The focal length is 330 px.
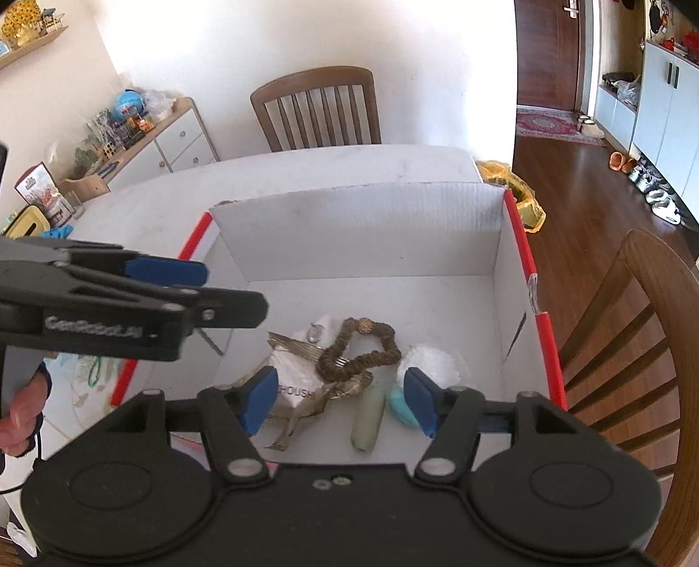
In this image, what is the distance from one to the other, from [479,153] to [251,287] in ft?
3.885

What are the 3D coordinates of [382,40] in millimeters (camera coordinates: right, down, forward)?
(121, -855, 909)

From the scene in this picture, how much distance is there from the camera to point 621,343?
359mm

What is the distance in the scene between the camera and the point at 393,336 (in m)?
0.283

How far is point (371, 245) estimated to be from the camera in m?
0.313

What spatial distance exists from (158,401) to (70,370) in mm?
467

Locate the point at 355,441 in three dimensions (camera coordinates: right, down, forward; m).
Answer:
(0.005, 0.116, 0.222)

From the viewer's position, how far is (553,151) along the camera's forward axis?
1.829 m

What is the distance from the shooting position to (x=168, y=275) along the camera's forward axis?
198mm

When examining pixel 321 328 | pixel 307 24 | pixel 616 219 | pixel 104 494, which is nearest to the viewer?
pixel 104 494

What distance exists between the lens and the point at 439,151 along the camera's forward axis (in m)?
0.496

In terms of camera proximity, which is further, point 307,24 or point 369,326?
point 307,24

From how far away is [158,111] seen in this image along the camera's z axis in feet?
3.460

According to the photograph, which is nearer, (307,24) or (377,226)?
(377,226)

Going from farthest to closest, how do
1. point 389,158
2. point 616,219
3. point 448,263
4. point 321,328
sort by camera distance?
1. point 616,219
2. point 389,158
3. point 448,263
4. point 321,328

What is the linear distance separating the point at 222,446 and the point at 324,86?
1.206 m

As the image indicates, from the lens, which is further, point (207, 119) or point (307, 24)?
point (207, 119)

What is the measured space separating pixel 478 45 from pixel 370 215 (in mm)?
1055

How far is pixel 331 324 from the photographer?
0.285 meters

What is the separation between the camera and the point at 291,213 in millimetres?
295

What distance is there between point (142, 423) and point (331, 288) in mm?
280

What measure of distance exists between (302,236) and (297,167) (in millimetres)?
280

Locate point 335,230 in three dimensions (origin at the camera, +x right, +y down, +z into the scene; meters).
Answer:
(-0.013, -0.050, 0.305)
